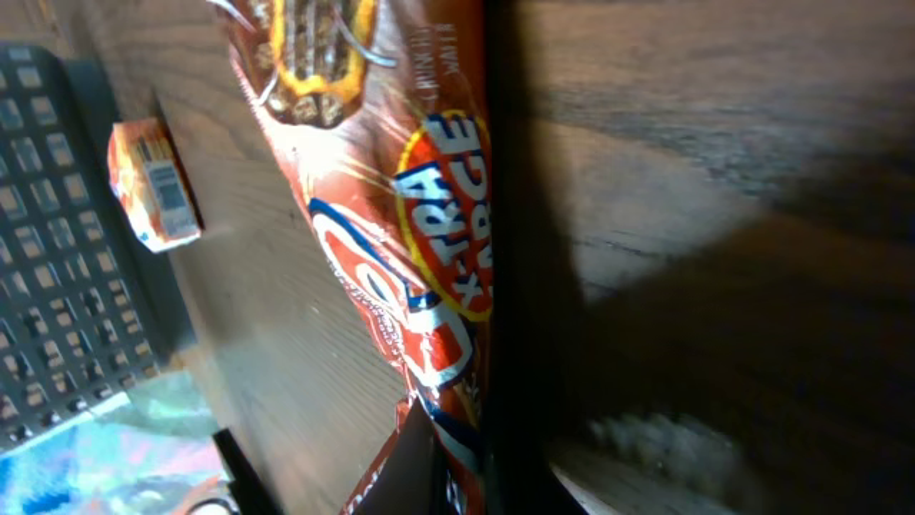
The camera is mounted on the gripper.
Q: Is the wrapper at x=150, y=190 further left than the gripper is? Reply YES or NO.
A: YES.
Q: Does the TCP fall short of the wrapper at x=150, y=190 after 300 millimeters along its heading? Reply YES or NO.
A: NO.
